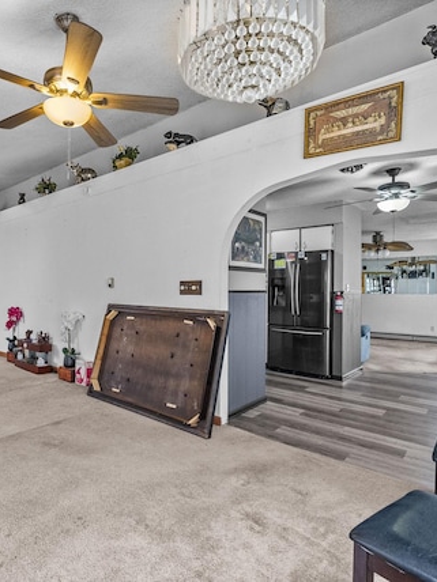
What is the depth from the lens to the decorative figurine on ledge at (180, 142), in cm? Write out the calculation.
Edges: (166, 149), (196, 138)
True size across the view ≈ 34.2 cm
Apparent size = √((196 - 166)² + (149 - 138)²) = 32 px
Focal length ≈ 390 px
Depth = focal length × true size / apparent size = 390 × 34.2 / 32 = 416.8 cm
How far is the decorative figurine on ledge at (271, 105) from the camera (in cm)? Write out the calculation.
Edges: (256, 103), (290, 108)
True size across the view ≈ 30.2 cm
Apparent size = √((290 - 256)² + (108 - 103)²) = 34 px
Depth = focal length × true size / apparent size = 390 × 30.2 / 34 = 346.4 cm
